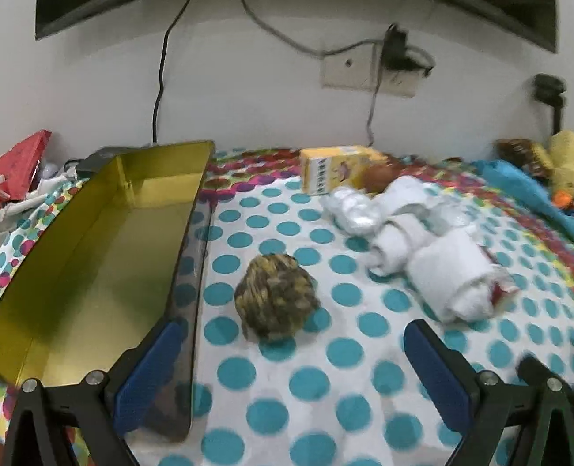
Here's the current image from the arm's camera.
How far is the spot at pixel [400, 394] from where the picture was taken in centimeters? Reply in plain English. 13.5 cm or so.
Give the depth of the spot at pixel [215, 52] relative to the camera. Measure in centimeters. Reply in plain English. It's roughly 36.7 cm from the lens.
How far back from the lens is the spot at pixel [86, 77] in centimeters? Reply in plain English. Around 35.9 cm.
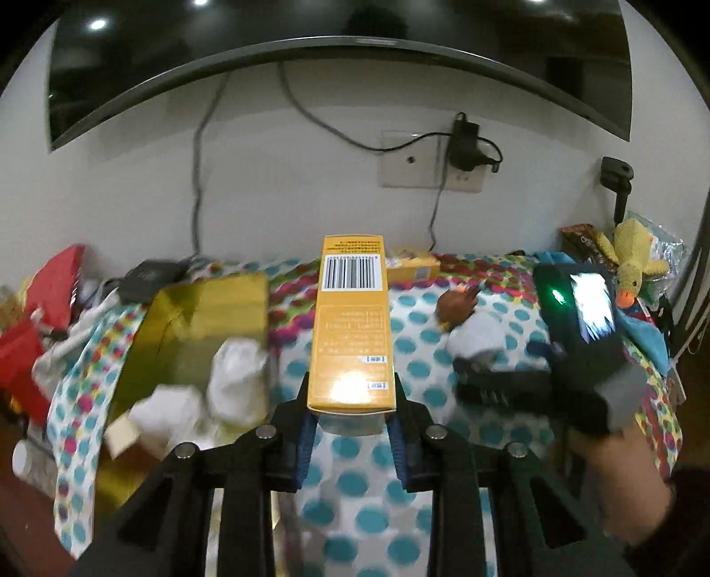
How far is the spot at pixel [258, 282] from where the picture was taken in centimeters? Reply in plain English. 31.3 cm or so.
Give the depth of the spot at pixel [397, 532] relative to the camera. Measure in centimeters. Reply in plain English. It's roughly 14.6 cm from the lens.
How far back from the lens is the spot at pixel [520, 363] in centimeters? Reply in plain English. Around 26.4 cm.
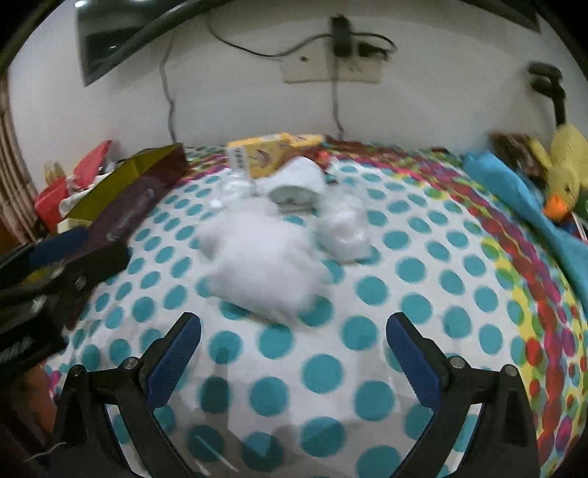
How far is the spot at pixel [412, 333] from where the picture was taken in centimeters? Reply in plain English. 8.3 cm or so.
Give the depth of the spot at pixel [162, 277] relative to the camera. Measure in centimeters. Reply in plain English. It's roughly 18.1 cm from the lens.
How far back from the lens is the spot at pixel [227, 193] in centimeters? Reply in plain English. Around 21.0 cm.
